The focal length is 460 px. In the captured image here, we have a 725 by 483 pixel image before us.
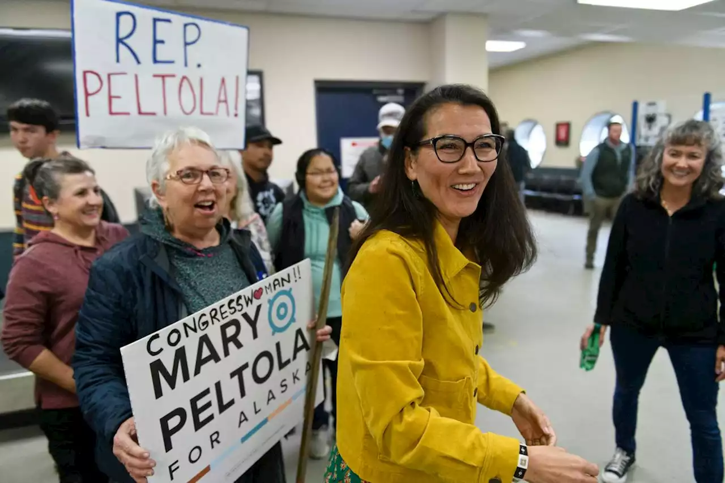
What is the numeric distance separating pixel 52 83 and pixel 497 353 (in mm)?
4370

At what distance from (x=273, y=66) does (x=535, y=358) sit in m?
3.72

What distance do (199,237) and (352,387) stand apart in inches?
25.5

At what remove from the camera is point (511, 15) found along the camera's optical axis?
5.19 m

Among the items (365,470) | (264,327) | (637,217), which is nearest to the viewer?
(365,470)

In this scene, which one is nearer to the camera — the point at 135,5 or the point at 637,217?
the point at 135,5

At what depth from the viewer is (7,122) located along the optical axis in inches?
154

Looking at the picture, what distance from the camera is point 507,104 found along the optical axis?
11469 mm

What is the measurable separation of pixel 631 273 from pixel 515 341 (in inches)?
70.7

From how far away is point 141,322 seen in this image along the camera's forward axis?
1117 mm

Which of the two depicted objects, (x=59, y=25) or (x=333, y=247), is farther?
(x=59, y=25)

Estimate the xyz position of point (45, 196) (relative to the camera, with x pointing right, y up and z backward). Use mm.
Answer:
(-1101, 155, -1587)

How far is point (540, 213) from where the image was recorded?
1010 centimetres

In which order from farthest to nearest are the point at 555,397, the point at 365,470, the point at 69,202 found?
the point at 555,397 > the point at 69,202 > the point at 365,470

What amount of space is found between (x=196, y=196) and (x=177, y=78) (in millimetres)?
698

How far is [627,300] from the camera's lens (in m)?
1.87

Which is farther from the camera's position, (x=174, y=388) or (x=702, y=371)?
(x=702, y=371)

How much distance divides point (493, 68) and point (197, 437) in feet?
38.4

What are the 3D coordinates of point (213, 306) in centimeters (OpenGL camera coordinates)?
(-37, -16, -113)

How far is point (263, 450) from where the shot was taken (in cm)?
134

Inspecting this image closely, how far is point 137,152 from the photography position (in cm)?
439

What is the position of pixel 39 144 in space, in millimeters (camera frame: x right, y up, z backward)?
(-1628, 491, -2303)

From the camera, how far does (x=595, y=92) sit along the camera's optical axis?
901 centimetres
